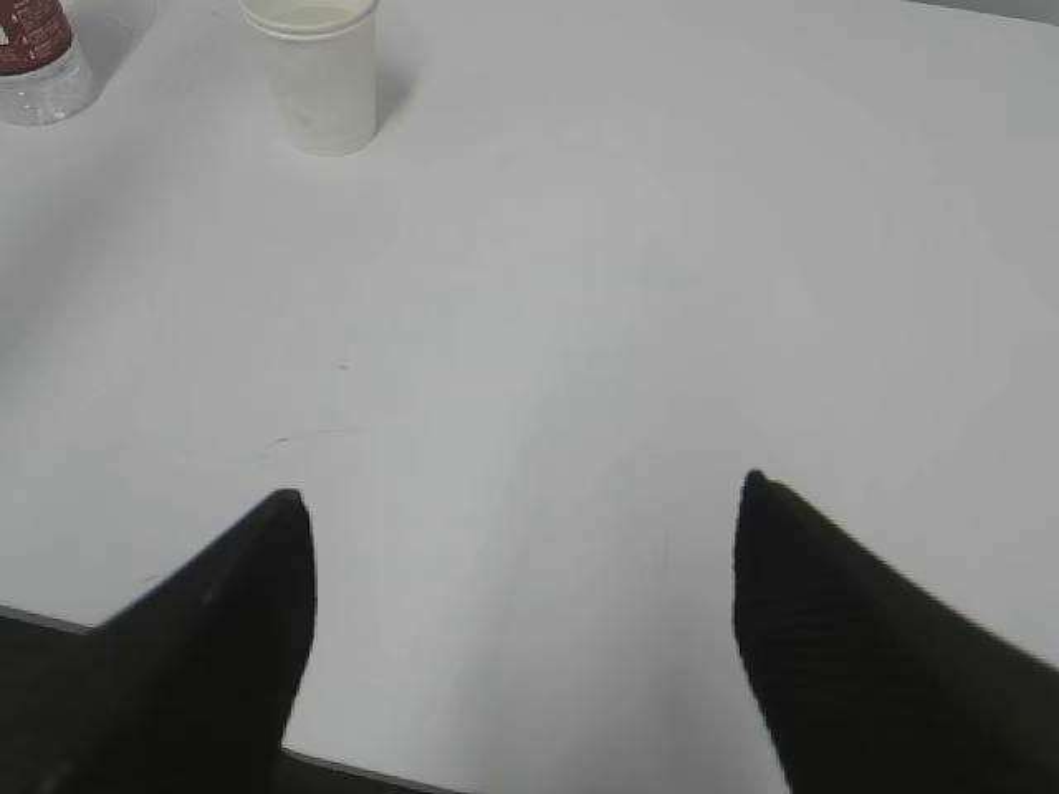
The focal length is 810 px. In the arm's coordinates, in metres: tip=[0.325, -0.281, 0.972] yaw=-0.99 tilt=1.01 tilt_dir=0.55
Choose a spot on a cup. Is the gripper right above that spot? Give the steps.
Cup: at (318, 42)
Where the gripper would land: (489, 757)
Offset right in the image ≈ -0.092 m
Offset up in the image ≈ 0.327 m
Image right, in the arm's axes = (cos(yaw), sin(yaw)) = (cos(-0.99), sin(-0.99)) = (0.549, -0.836)
Image up, in the arm's axes = (-sin(yaw), cos(yaw)) = (0.836, 0.549)
Move = offset right × image right + offset up × image up = -0.092 × (0.549, -0.836) + 0.327 × (0.836, 0.549) = (0.223, 0.256) m
New position = tip + move = (0.325, -0.281) + (0.223, 0.256) = (0.548, -0.025) m
Distance to move = √(0.223² + 0.256²) = 0.340 m
Lined up (within 0.02 m)? 0.340 ≥ 0.02, so no
